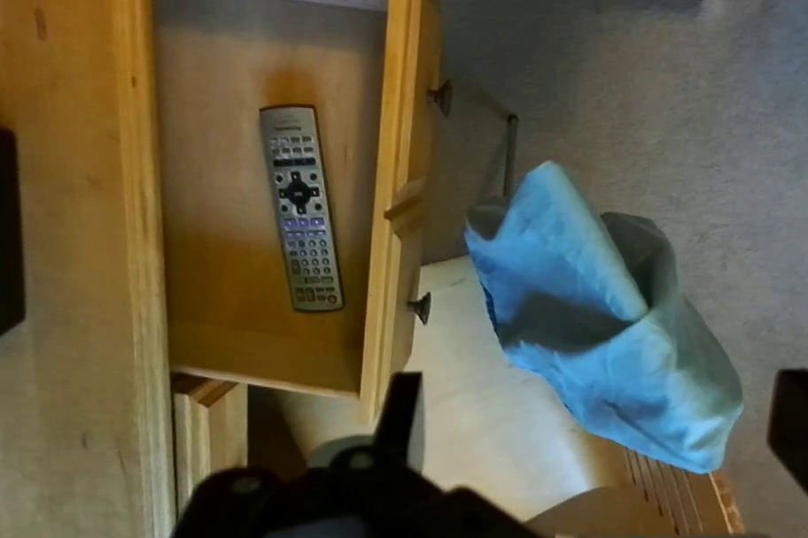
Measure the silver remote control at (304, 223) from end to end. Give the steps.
Actual span: about 20.0 cm
Edges: (285, 105), (318, 311)
Apparent span = sqrt((318 - 285)^2 + (311 - 105)^2) = 209 px
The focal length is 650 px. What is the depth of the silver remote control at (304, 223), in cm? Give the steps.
Depth = focal length * actual span / apparent span = 650 * 20.0 / 209 = 62.2 cm
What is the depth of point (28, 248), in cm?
49.9
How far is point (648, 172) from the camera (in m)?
1.169
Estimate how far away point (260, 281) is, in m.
0.664
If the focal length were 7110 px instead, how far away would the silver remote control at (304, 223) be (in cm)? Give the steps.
Depth = focal length * actual span / apparent span = 7110 * 20.0 / 209 = 680.4 cm
